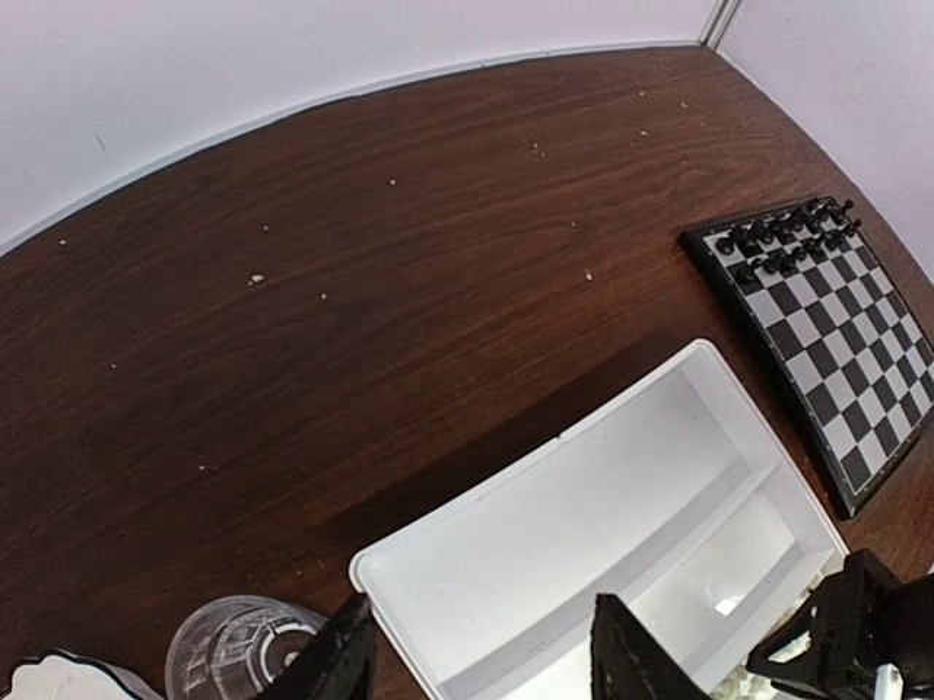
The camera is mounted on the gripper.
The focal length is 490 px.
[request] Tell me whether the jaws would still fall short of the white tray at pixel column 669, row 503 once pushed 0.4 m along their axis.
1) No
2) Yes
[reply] 1
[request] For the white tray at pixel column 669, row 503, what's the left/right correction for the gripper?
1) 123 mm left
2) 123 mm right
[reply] 2
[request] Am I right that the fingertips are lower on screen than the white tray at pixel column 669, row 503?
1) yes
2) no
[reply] 1
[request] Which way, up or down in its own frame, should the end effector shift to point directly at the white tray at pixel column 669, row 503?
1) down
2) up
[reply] 1
